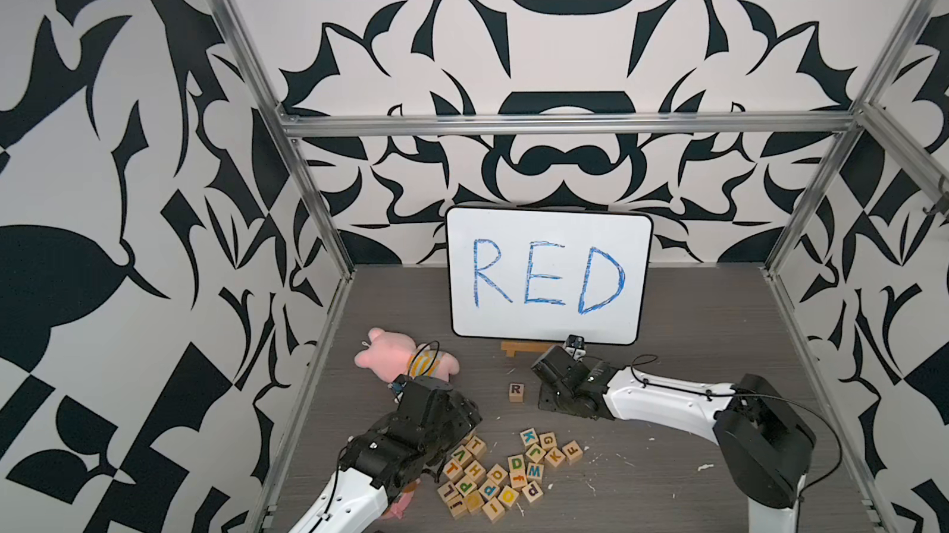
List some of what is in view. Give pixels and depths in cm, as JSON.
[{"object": "whiteboard with RED writing", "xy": [516, 274], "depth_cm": 95.5}, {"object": "wooden block purple P", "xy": [532, 491], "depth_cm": 83.0}, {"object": "wooden block teal K", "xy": [529, 436], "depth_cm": 89.9}, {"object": "wooden block letter D", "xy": [517, 464], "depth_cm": 86.2}, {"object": "wooden block letter J", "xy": [535, 453], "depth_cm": 87.6}, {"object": "wooden block brown K", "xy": [555, 456], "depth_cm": 87.2}]
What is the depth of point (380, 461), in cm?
54.6
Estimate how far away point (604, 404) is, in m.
0.65
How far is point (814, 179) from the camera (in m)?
1.06
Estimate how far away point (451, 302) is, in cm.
98.6
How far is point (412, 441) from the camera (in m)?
0.60
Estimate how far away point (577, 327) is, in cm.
98.7
